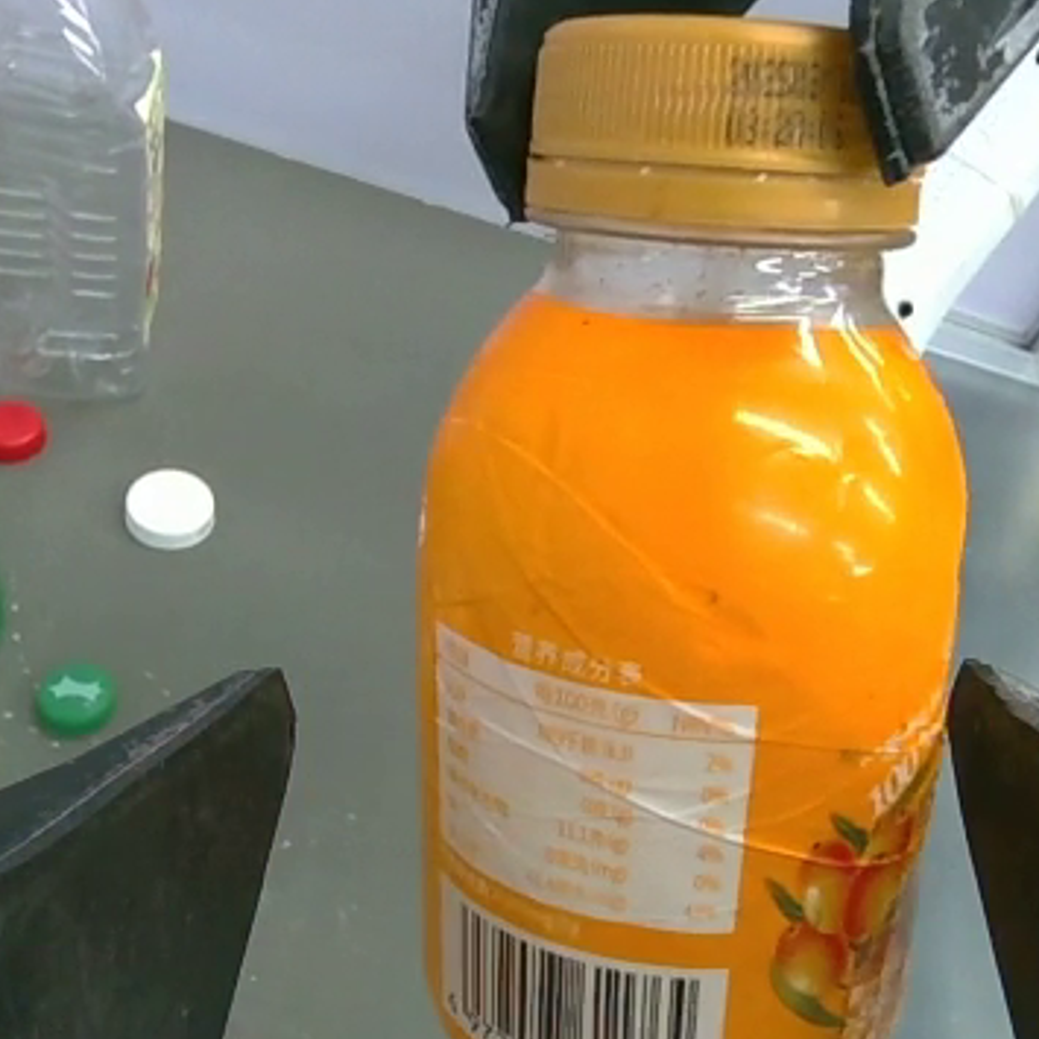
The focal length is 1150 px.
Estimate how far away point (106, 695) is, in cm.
47.4
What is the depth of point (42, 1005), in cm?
8.9
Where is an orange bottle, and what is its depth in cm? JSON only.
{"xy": [698, 501], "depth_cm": 10.1}
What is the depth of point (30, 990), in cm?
8.7
